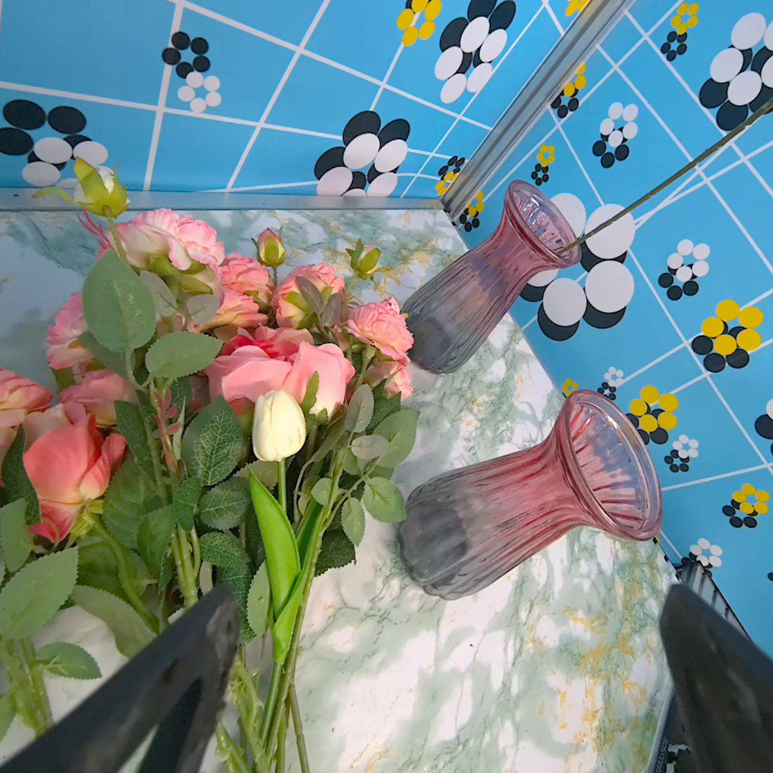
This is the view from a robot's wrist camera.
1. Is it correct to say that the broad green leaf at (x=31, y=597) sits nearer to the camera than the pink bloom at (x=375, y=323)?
Yes.
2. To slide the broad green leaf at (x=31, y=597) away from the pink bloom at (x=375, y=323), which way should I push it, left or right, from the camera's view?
Left.
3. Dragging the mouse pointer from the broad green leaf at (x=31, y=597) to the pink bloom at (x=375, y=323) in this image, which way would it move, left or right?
Right.
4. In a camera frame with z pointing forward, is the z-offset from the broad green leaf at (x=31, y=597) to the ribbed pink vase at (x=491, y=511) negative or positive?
Positive.
